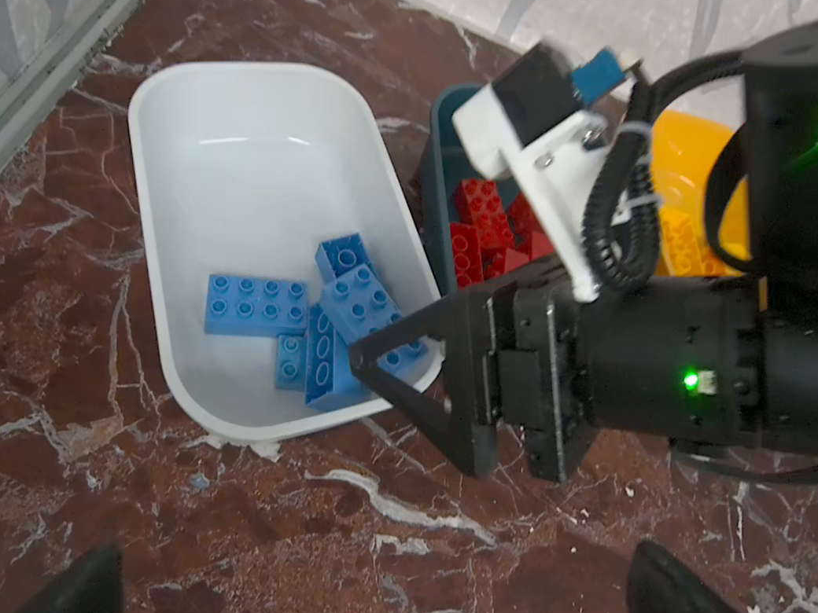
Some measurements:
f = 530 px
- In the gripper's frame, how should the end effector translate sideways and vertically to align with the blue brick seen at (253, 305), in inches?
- Go 2.8 inches left and 3.1 inches down.
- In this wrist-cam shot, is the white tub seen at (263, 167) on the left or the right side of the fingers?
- I'd say left.
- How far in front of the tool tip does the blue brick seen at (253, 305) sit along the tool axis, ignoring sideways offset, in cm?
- 23.1 centimetres from the fingertips.
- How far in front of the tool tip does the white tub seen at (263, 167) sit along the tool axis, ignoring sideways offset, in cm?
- Around 34.4 centimetres forward.
